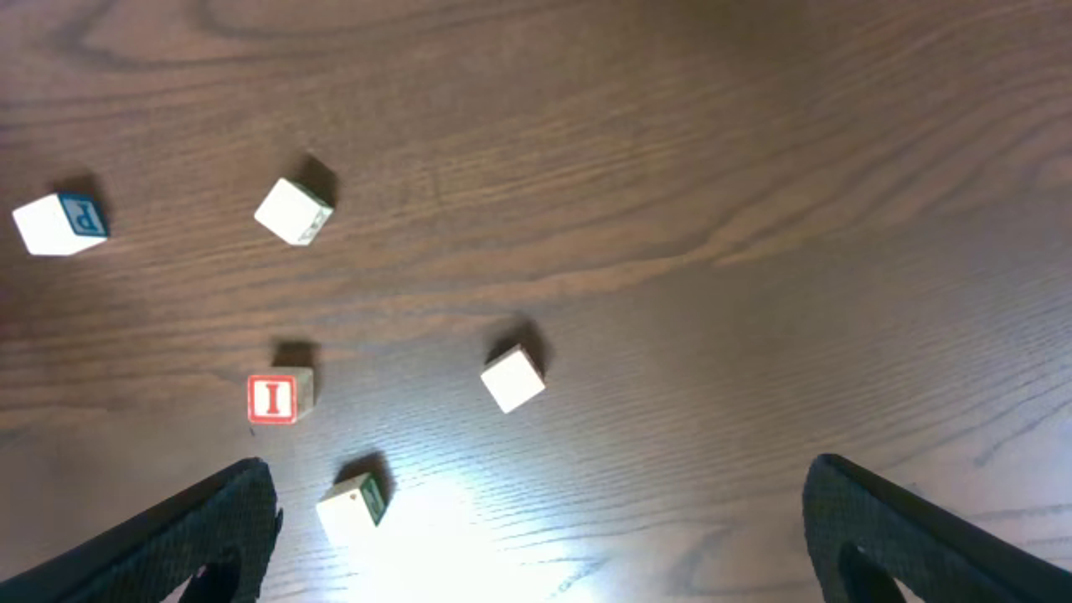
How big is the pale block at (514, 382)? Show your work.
Real size: about 3.2 cm
Edges: (499, 359), (527, 401)
Size in pixels = sqrt((527 - 499)^2 + (401 - 359)^2) = 50 px
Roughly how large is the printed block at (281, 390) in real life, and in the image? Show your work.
Real size: about 3.5 cm
Edges: (281, 369), (281, 424)
Size in pixels = 424 - 369 = 55 px
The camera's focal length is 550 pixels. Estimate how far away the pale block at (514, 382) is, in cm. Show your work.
Distance = focal length * real size / size in pixels = 550 * 3.2 / 50 = 35.2 cm
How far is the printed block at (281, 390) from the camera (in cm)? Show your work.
Distance = focal length * real size / size in pixels = 550 * 3.5 / 55 = 35.0 cm
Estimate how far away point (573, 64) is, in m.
0.361
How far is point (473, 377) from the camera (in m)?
0.373
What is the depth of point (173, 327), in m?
0.371
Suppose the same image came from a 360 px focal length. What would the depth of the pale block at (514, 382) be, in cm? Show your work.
Distance = focal length * real size / size in pixels = 360 * 3.2 / 50 = 23.0 cm
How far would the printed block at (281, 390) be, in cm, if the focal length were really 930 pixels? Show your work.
Distance = focal length * real size / size in pixels = 930 * 3.5 / 55 = 59.2 cm
